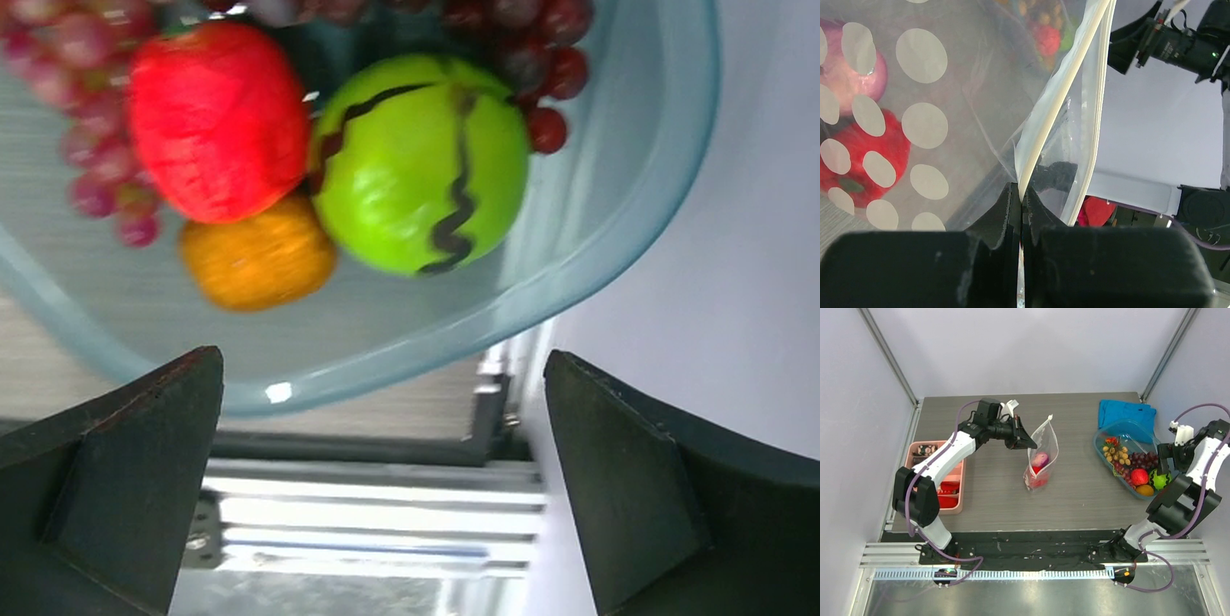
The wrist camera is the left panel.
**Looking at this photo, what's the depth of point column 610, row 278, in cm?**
20.4 centimeters

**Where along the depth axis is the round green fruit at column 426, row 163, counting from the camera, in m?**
0.179 meters

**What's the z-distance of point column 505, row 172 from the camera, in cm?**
18.9 centimeters

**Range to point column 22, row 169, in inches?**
10.1 inches

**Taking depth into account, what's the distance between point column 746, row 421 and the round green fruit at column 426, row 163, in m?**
0.129 meters

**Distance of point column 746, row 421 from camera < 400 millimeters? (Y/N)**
Y

